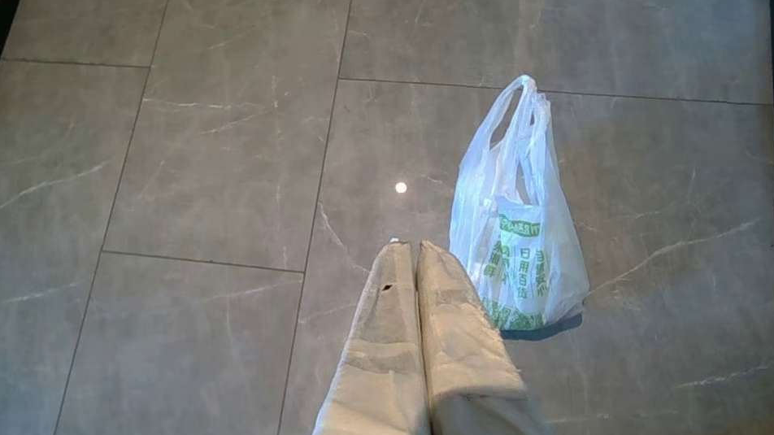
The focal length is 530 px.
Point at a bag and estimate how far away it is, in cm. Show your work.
Pixel: (512, 231)
Edges: (486, 116), (533, 330)
Size in pixels = √((533 − 486)² + (330 − 116)²) = 219 px
Actual size ≈ 33.6 cm
Distance from the camera = focal length × actual size ÷ size in pixels = 530 × 33.6 ÷ 219 = 81.3 cm
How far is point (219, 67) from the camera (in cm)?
108.2
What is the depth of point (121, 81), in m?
1.098
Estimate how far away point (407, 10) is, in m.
1.073
